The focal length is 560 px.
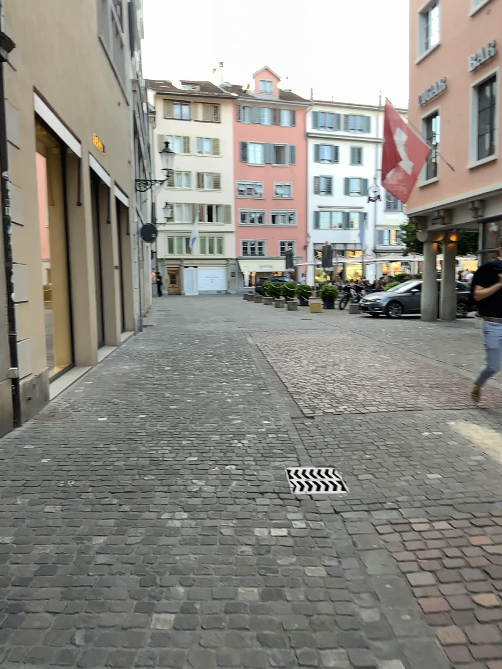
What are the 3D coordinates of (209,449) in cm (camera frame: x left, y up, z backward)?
(32, -97, -439)

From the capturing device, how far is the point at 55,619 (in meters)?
2.19

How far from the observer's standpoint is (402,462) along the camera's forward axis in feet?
13.4

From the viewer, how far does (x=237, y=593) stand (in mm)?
2391

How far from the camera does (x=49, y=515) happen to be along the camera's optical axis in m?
3.14

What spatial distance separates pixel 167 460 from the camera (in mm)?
4113

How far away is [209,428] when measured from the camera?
4.96 meters

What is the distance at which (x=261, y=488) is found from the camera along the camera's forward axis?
3623 millimetres

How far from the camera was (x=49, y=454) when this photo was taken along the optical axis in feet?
13.8

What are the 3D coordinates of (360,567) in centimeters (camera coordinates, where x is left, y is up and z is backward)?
(-53, -114, -264)

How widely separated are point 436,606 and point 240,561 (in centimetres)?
89

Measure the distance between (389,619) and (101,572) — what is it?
4.16 ft

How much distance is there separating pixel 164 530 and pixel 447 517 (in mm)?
1573

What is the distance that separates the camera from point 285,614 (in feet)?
7.40

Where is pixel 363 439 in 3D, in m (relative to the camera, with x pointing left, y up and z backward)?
(-0.95, -0.94, -4.67)
